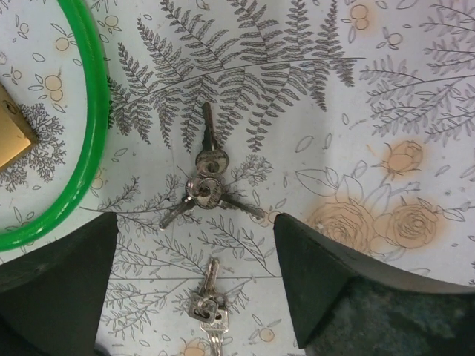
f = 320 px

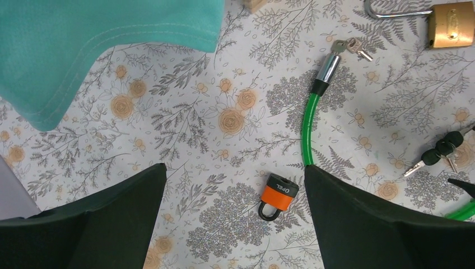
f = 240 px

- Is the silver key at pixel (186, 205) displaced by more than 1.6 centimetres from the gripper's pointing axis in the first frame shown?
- yep
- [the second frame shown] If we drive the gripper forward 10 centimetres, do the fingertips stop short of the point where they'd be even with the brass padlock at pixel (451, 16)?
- yep
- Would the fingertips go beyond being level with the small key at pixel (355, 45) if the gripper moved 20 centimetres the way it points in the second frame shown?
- nope
